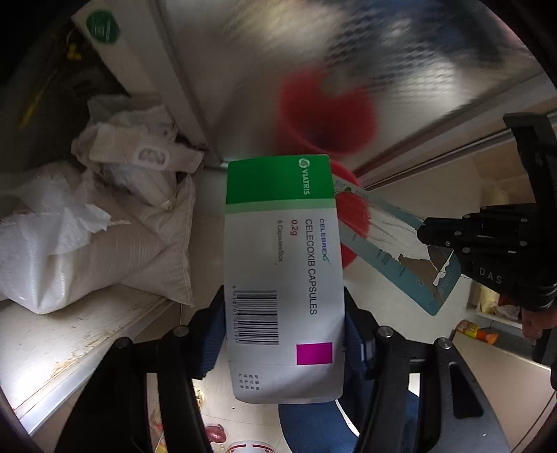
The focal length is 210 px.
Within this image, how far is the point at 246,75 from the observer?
0.185 m

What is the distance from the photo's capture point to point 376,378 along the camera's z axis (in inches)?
2.14

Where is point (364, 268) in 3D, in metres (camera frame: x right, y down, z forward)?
(0.256, 0.103, 0.618)

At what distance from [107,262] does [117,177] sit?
0.151 meters

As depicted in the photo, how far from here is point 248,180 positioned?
11.1 centimetres

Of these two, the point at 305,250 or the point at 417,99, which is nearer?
the point at 305,250

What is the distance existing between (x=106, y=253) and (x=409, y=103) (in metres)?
0.447

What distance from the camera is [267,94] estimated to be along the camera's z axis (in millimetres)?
220

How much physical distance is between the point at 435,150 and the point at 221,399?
83.3cm

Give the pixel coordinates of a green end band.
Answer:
[264, 181]

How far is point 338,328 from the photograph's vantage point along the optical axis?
0.091 m

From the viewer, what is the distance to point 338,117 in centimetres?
24.3

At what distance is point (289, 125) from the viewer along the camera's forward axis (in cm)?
29.0

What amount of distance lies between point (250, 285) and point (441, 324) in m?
0.976

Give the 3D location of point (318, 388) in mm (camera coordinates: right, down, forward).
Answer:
(18, 76, 85)

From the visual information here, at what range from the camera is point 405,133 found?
229mm

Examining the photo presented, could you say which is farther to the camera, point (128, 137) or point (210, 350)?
point (128, 137)
